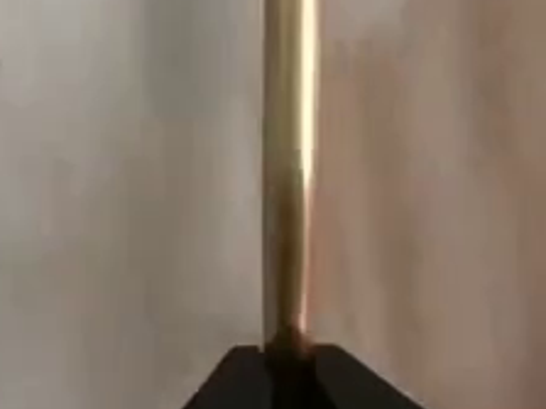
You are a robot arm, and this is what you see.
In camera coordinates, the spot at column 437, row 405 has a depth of 0.127 meters.
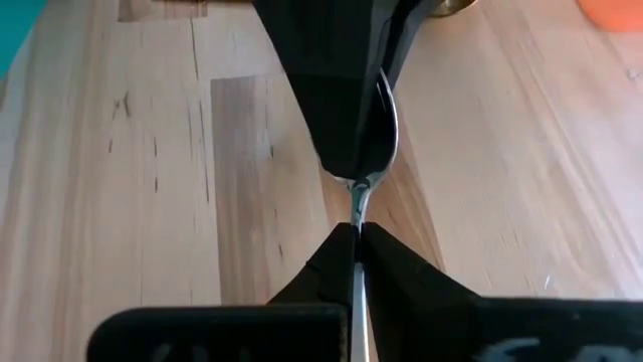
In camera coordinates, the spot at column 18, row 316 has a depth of 0.114 meters.
